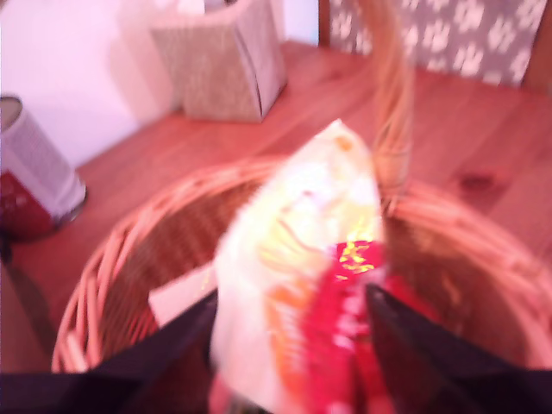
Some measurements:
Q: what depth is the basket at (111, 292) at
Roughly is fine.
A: Approx. 19cm
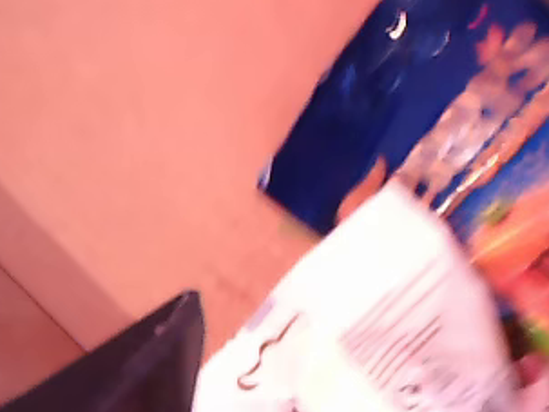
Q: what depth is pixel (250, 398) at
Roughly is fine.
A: Approx. 26cm
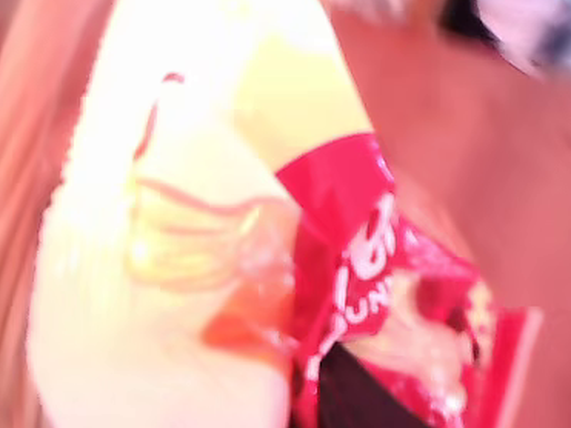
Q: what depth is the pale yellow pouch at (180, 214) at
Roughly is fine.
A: Approx. 12cm
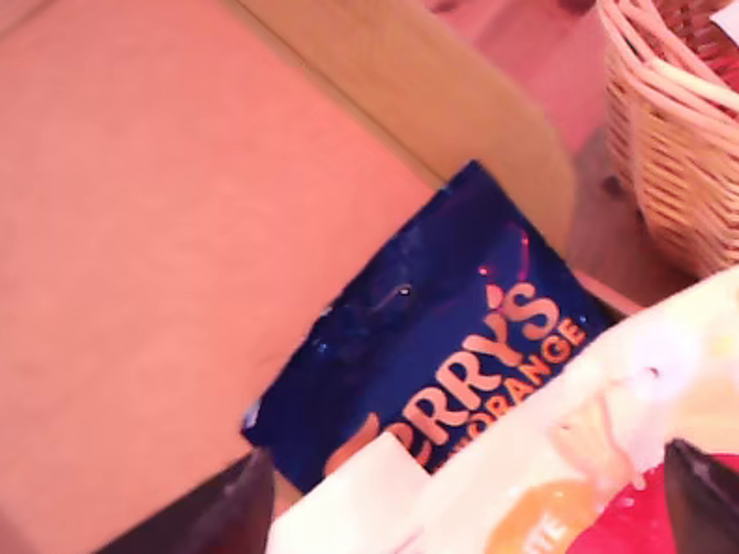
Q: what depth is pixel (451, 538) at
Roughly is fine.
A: Approx. 21cm
